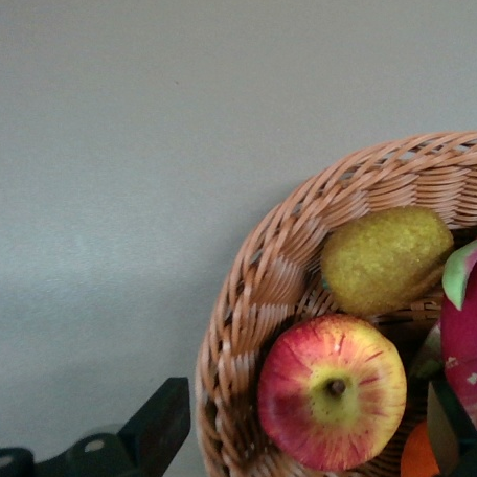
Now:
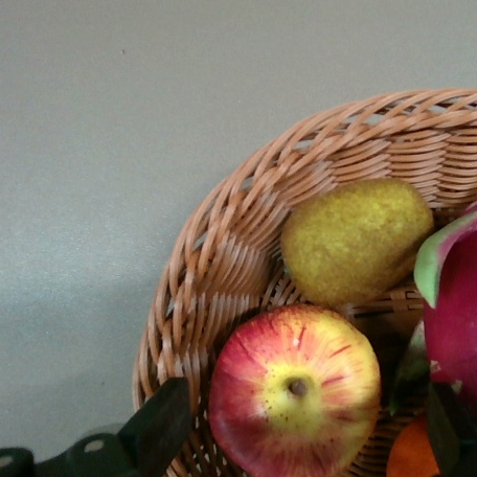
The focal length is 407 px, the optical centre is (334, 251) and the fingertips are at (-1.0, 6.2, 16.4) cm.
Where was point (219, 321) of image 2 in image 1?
[265, 327]
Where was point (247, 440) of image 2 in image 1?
[294, 430]
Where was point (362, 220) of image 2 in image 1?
[395, 244]
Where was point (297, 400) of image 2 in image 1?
[336, 397]
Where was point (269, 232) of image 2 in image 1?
[310, 251]
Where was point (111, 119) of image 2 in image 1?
[165, 142]
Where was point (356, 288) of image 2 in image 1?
[387, 301]
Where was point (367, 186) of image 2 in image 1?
[398, 214]
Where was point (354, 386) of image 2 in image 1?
[386, 386]
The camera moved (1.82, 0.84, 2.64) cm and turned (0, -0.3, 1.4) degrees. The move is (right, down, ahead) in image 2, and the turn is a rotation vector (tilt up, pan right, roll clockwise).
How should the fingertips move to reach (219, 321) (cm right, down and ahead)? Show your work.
Same point in image 1: (265, 327)
Lens distortion: small
Corrected for the turn = (265, 327) rotated by (0, 0.3, -1.4) degrees = (269, 329)
Disparity in x = 269 − 219 = 50 px
Pixels from centre = 269 − 334 = -65 px
Depth = (focal length × move right − pixels from centre × move ahead) / disparity = (407 × 1.82 − (-65) × 2.64) / 50 = (740.74 − (-171.6)) / 50 = 912.34 / 50 = 18.2 cm
Right of the camera = (x − centre x) × depth / focal length = (219 − 334) × 18.2 / 407 = -5.1 cm
Down from the camera = (y − centre y) × depth / focal length = (321 − 251) × 18.2 / 407 = 3.1 cm
From the fingertips = (right, down, depth) − fingertips = (-5.1, 3.1, 18.2) − (-1.0, 6.2, 16.4) = (-4.1, -3.1, 1.8) cm
Would the fingertips close on that exact spot? no
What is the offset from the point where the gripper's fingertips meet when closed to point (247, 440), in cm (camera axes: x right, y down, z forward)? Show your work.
Same point in image 1: (294, 430)
Lens distortion: small
Corrected for the turn = (294, 430) rotated by (0, 0.3, -1.4) degrees = (301, 431)
Disparity in x = 301 − 247 = 54 px
Pixels from centre = 301 − 334 = -33 px
Depth = (focal length × move right − pixels from centre × move ahead) / disparity = (407 × 1.82 − (-33) × 2.64) / 54 = (740.74 − (-87.12)) / 54 = 827.86 / 54 = 15.3 cm
Right of the camera = (x − centre x) × depth / focal length = (247 − 334) × 15.3 / 407 = -3.3 cm
Down from the camera = (y − centre y) × depth / focal length = (440 − 251) × 15.3 / 407 = 7.1 cm
From the fingertips = (right, down, depth) − fingertips = (-3.3, 7.1, 15.3) − (-1.0, 6.2, 16.4) = (-2.3, 0.9, -1.1) cm
Would the fingertips close on that exact spot? maybe
